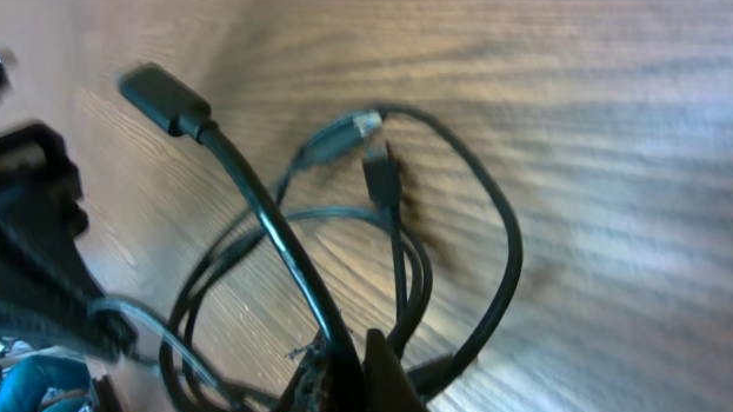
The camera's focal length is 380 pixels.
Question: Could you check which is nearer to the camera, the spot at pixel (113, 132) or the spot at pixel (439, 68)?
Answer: It's the spot at pixel (439, 68).

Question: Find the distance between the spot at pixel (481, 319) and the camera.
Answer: Looks like 15.4 centimetres.

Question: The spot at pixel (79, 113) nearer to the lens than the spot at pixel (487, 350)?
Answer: No.

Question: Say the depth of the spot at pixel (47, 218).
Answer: Depth: 15.6 centimetres.

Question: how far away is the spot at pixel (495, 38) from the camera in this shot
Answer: About 16.1 centimetres from the camera.

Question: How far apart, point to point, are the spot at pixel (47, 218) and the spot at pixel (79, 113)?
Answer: Estimated: 70.0 centimetres.

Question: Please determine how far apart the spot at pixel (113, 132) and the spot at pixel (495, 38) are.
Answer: Around 57.4 centimetres.

